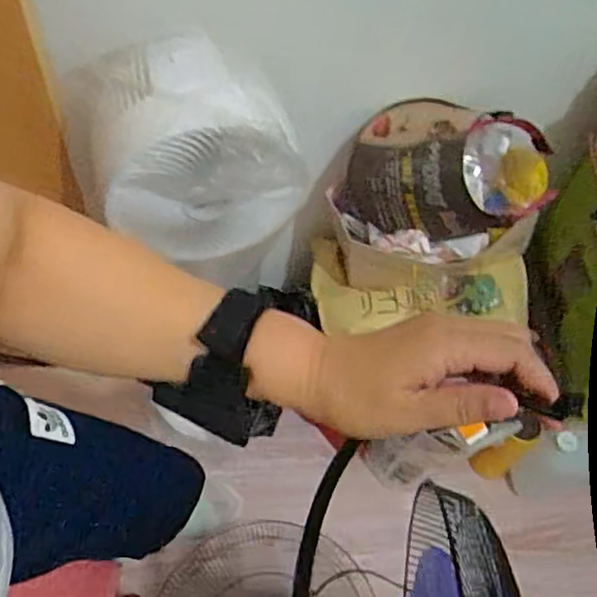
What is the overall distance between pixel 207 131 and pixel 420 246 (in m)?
0.444

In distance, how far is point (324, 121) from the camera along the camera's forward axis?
40.82 inches

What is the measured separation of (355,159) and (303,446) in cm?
60.8

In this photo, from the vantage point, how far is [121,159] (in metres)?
0.660

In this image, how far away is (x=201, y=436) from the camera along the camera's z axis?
1.244m

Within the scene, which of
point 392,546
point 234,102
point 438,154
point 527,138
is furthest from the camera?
point 392,546

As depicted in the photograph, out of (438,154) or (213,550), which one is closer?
(438,154)

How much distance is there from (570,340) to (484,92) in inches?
17.54

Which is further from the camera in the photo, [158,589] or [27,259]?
[158,589]

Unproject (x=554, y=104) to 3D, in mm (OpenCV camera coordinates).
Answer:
(437, -331, 1047)

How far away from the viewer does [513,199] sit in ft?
3.119

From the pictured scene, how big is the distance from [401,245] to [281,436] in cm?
51.3

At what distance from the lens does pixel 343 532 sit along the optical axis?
1161 mm

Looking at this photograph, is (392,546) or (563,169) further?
(392,546)

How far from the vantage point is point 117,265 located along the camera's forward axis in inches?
13.78

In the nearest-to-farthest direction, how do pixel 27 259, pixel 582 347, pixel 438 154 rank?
pixel 27 259, pixel 438 154, pixel 582 347

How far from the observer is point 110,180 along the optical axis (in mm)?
668

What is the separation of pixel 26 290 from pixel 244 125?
342 mm

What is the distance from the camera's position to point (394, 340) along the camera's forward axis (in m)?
0.344

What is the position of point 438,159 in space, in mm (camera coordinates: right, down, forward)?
(193, -192, 845)

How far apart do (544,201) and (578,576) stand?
0.716m

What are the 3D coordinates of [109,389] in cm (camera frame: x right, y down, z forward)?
(-36.9, 17.7, 119.9)

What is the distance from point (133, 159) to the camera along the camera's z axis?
25.72 inches
